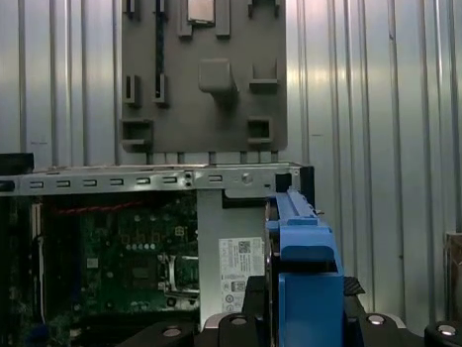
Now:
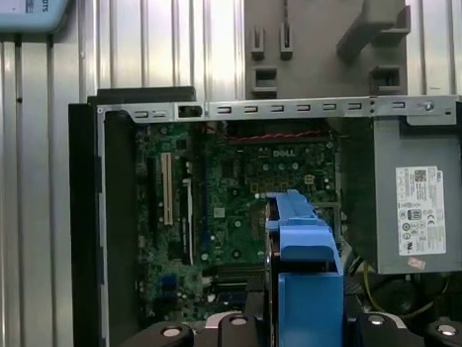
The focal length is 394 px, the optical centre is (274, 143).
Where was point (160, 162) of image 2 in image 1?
[31, 213]
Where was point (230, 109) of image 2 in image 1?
[42, 184]
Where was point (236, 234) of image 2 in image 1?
[109, 285]
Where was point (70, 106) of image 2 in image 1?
out of view
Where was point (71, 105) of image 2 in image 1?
out of view
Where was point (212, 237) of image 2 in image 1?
[82, 288]
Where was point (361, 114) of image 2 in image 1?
[177, 188]
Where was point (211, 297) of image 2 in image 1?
out of view
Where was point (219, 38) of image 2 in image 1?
[97, 85]
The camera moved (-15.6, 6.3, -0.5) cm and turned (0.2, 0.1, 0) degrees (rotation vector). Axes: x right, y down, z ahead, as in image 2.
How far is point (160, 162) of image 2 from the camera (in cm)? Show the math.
In image 1: (31, 213)
Lens distortion: small
Corrected for the turn = (31, 213) rotated by (-0.2, -0.1, 0) degrees = (30, 214)
Disparity in x = 30 - 160 = -130 px
Pixels from centre = 30 - 274 = -244 px
Depth = (focal length * move right - pixels from centre * move ahead) / disparity = (394 * (-15.6) - (-244) * (-0.5)) / (-130) = (-6146.4 - 122) / (-130) = -6268.4 / (-130) = 48.2 cm
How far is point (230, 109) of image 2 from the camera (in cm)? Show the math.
In image 1: (42, 184)
Lens distortion: small
Corrected for the turn = (42, 184) rotated by (-0.2, -0.1, 0) degrees = (41, 185)
Disparity in x = 41 - 230 = -189 px
Pixels from centre = 41 - 274 = -233 px
Depth = (focal length * move right - pixels from centre * move ahead) / disparity = (394 * (-15.6) - (-233) * (-0.5)) / (-189) = (-6146.4 - 116.5) / (-189) = -6262.9 / (-189) = 33.1 cm
